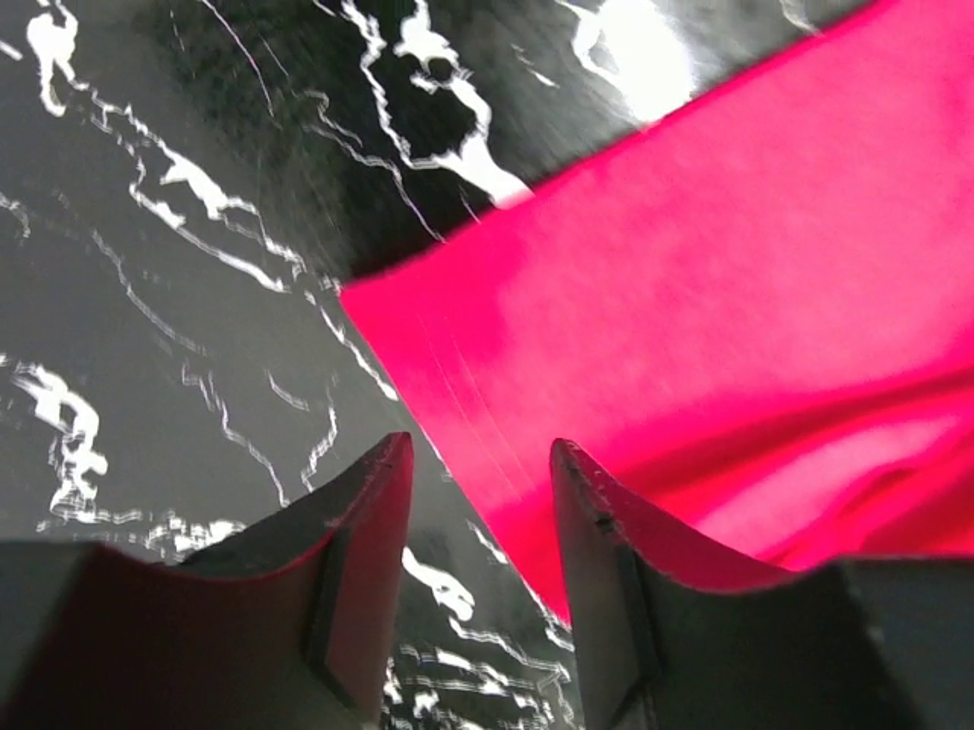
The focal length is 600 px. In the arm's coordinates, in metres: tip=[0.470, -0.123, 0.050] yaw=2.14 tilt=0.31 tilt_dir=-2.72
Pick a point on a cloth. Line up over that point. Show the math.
Cloth: at (728, 304)
Going straight down, the gripper lands at: (477, 369)
Gap right in the picture ≈ 0.072 m
Gap up in the picture ≈ 0.022 m
Picture right, in the arm's axes = (cos(yaw), sin(yaw)) = (cos(2.14), sin(2.14)) = (-0.539, 0.842)
Picture up, in the arm's axes = (-sin(yaw), cos(yaw)) = (-0.842, -0.539)
Move = gap right · picture right + gap up · picture up = 0.072 · (-0.539, 0.842) + 0.022 · (-0.842, -0.539) = (-0.057, 0.049) m
New position = tip + move = (0.470, -0.123) + (-0.057, 0.049) = (0.413, -0.074) m
Distance to move = √((-0.057)² + 0.049²) = 0.075 m
Lined up before the move (within 0.02 m)? 0.075 ≥ 0.02, so no
